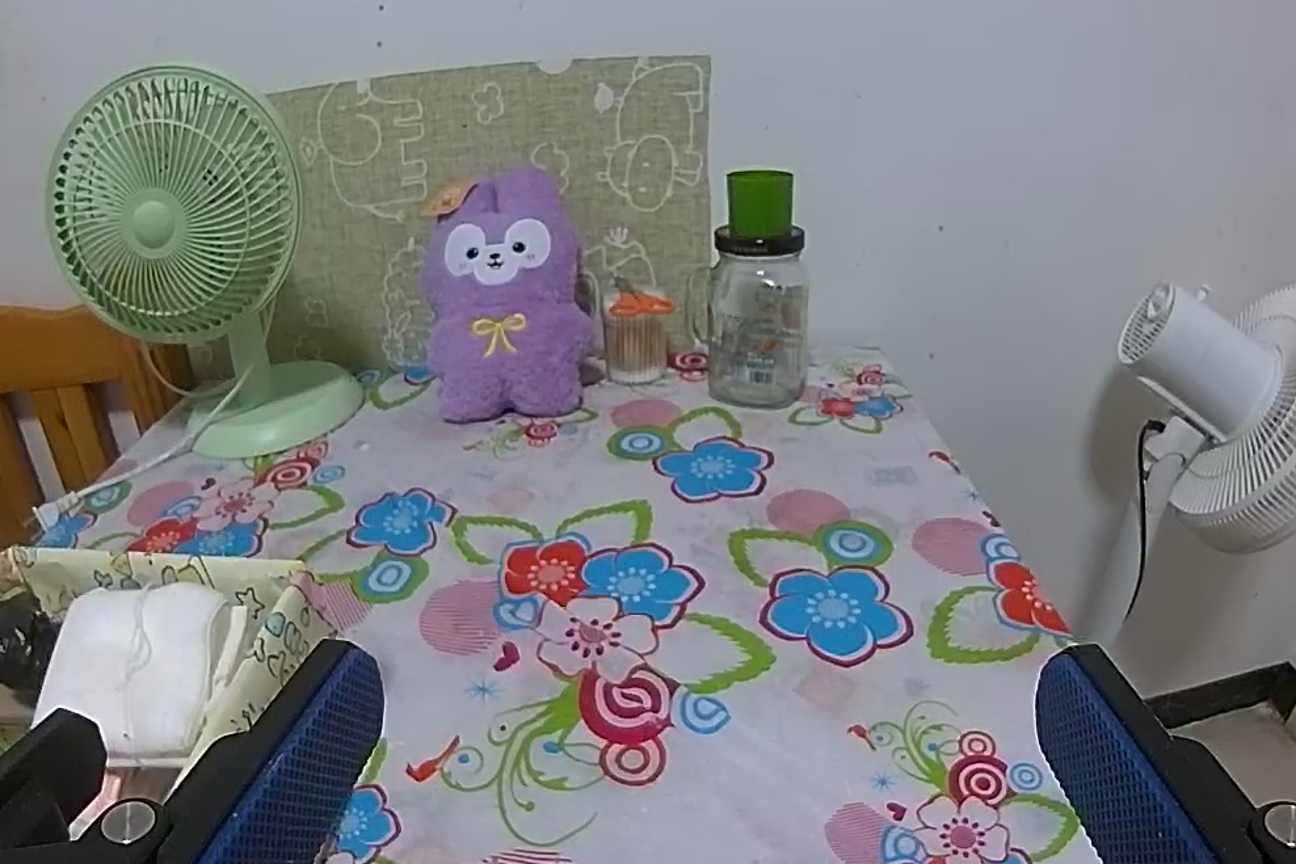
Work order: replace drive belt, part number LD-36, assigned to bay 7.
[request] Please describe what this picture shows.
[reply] A table with a flowery cover holds a green fan, a purple plush toy, a clear jar and a few other items, with a white fan off to the right and the gripper's jaws in front.
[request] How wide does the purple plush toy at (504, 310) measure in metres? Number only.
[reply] 0.132
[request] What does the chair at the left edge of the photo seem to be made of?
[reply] The chair seems to be made of wood.
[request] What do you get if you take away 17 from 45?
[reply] It comes to 28.
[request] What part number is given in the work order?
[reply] The part number is LD-36.
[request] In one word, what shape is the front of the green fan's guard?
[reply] Round
